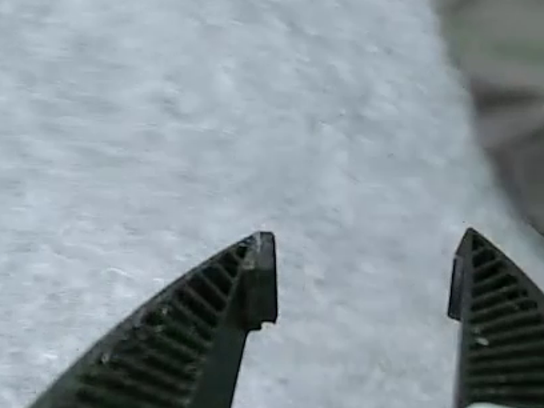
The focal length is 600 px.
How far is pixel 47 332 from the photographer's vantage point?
285 millimetres

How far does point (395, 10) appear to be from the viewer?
0.235 metres

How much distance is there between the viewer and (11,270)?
11.17 inches

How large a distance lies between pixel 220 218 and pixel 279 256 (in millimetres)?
30

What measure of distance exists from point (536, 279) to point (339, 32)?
126 mm

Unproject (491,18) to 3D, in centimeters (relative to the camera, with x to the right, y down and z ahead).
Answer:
(8.6, -7.2, 22.9)

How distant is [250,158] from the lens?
25.5cm

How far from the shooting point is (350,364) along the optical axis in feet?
0.854

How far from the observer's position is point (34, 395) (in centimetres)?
29.1

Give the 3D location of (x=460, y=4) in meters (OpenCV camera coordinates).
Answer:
(0.074, -0.078, 0.230)

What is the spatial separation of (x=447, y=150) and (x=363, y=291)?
0.222ft

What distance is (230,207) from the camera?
10.24 inches

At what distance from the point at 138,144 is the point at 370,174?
0.100 metres

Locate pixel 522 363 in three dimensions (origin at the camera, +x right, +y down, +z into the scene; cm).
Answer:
(3.7, 2.3, 9.0)

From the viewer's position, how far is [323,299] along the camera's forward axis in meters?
0.258

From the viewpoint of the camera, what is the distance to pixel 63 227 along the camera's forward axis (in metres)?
0.276

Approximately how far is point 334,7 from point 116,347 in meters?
0.180

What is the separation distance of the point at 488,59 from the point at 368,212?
7.7cm
